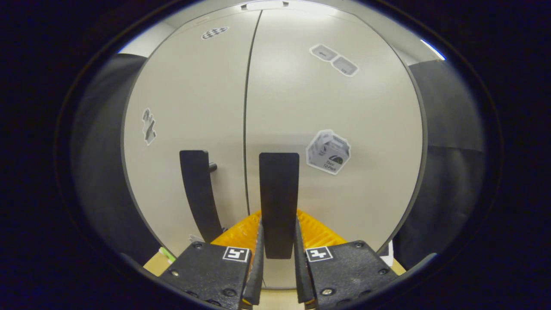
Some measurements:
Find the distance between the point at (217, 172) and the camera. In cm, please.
It's 14.1cm away.

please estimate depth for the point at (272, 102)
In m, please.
About 0.128m.

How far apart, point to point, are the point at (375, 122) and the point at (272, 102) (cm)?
roughly 12.0cm

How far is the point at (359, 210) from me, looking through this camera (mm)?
Depth: 146mm.

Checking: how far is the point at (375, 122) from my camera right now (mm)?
Somewhere near 126mm.

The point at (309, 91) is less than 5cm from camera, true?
no

